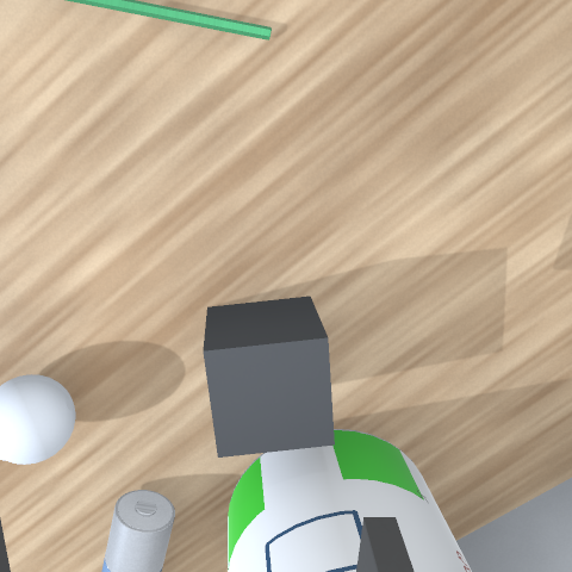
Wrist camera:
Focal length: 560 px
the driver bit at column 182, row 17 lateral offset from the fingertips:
left by 4 mm
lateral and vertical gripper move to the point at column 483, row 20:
right by 81 mm, then up by 97 mm
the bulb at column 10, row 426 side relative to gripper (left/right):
left
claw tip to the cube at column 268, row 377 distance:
54 mm
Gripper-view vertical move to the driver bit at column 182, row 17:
up
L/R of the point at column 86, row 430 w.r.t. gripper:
left
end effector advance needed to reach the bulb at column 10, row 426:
54 mm
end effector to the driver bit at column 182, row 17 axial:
87 mm
